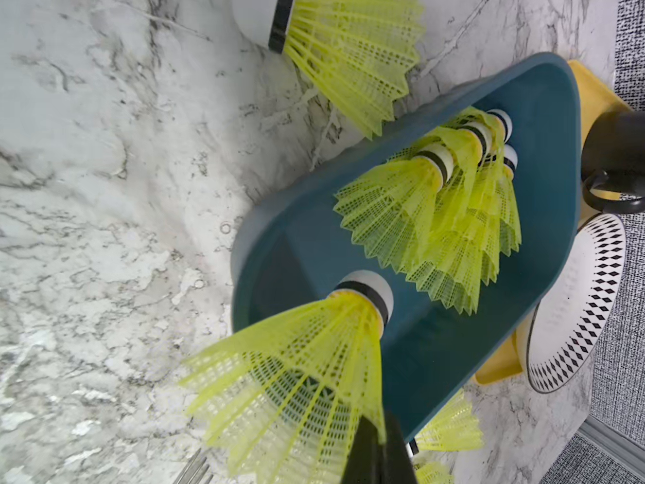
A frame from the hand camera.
**Question:** nearer the camera? pixel (105, 207) or pixel (493, 441)
**Answer:** pixel (105, 207)

**Question:** For this image, determine the depth of pixel (490, 308). Measure in cm.
**Answer:** 23.6

**Question:** Find which of pixel (7, 302) and pixel (547, 34) lies farther from the camera.
**Answer:** pixel (547, 34)

**Question:** Find the distance between pixel (611, 381) and the camera. Measure in cm.
**Answer:** 52.8

**Question:** How long would a straight line from pixel (611, 381) to pixel (7, 302) be (cm)?
**Answer:** 79.2

**Question:** In three-dimensional space, how far apart are pixel (490, 308) and pixel (493, 441) (cm)?
**Answer:** 27.7

